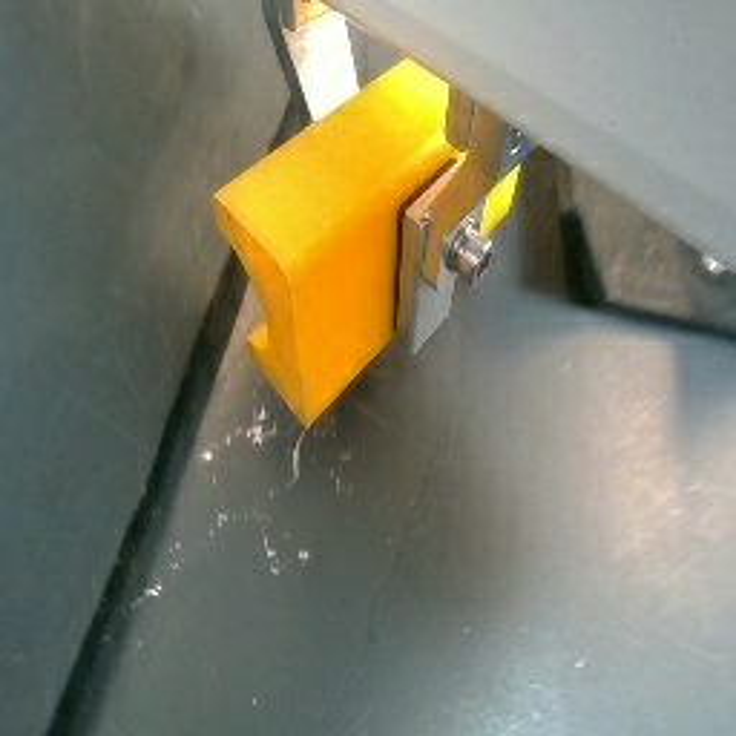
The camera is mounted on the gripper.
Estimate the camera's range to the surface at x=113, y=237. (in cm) 14 cm
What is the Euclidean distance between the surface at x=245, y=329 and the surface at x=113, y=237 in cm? 5 cm
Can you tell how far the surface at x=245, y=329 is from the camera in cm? 17 cm
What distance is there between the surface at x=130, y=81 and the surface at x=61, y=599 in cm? 13 cm
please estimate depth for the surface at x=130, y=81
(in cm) 16 cm
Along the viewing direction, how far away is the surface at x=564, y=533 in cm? 14 cm
